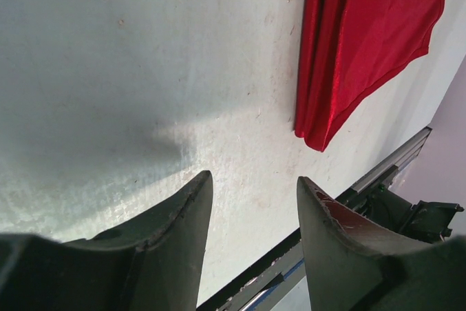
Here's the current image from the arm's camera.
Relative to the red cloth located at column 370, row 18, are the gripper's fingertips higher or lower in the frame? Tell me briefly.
In the frame, the gripper's fingertips appear lower than the red cloth located at column 370, row 18.
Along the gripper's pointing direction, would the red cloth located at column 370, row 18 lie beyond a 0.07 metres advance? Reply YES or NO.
YES
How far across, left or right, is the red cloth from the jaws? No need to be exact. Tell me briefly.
Estimate: 0.08 metres right.
